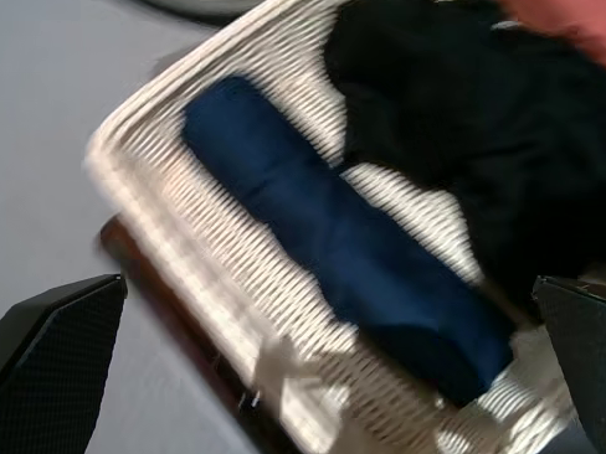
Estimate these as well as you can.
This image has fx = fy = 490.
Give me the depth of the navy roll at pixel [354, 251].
10.9 inches
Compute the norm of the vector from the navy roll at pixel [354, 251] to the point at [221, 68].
6.6 inches
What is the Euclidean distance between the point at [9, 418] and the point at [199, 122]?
10.6 inches
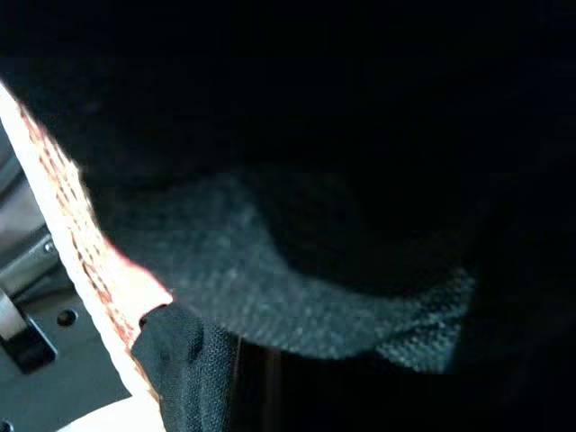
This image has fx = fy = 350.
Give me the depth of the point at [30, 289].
8.2 inches
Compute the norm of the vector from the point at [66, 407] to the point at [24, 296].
2.8 inches
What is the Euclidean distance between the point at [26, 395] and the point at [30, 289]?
2.4 inches
